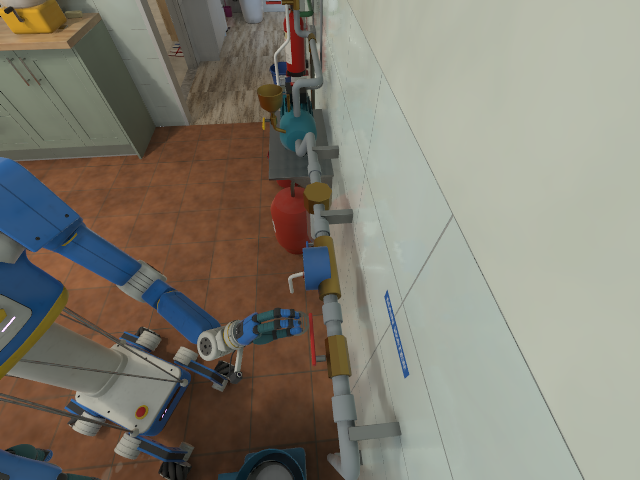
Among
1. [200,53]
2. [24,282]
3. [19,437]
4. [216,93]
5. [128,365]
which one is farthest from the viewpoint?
[200,53]

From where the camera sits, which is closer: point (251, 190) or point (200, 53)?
point (251, 190)

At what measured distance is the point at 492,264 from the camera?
0.22m

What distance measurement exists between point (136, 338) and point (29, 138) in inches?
84.17

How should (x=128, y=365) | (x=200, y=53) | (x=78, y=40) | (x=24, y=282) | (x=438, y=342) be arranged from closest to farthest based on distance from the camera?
1. (x=438, y=342)
2. (x=24, y=282)
3. (x=128, y=365)
4. (x=78, y=40)
5. (x=200, y=53)

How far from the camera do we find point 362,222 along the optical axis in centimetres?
67.1

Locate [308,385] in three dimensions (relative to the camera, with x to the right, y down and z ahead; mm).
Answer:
(-58, 739, 1444)

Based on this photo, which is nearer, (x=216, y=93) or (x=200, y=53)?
(x=216, y=93)

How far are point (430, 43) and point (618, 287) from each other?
273 mm

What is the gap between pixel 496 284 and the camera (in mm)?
215

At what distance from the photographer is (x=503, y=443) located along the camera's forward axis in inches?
8.66

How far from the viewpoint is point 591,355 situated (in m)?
0.15

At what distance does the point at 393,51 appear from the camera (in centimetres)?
39.2

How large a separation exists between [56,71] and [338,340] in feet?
8.58

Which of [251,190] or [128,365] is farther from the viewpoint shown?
[251,190]

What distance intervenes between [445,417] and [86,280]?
2184 millimetres

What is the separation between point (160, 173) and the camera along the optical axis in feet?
7.85

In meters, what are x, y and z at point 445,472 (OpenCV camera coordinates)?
(0.143, 0.266, 0.325)

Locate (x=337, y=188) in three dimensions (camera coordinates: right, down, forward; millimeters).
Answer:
(66, -193, 1065)

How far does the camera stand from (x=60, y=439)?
4.281 ft

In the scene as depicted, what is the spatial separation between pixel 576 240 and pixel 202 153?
9.166ft

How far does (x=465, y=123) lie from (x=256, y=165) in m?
2.38

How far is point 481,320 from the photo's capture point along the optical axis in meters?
0.24
